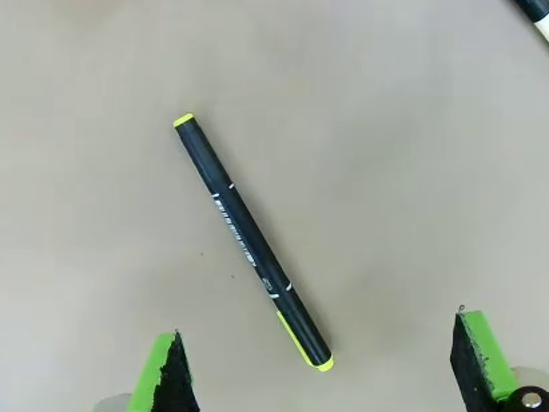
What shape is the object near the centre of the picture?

It is long, thin and straight, like a stick.

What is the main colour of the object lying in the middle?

Black

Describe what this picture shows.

A black marker with yellow-green ends lies on a plain pale surface, with two green and black gripper fingers at the bottom and part of a dark and white object in the top right corner.

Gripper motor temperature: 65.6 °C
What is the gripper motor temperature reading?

65.6 °C

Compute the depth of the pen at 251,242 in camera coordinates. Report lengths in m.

0.206 m.

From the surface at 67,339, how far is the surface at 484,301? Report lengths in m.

0.217 m.

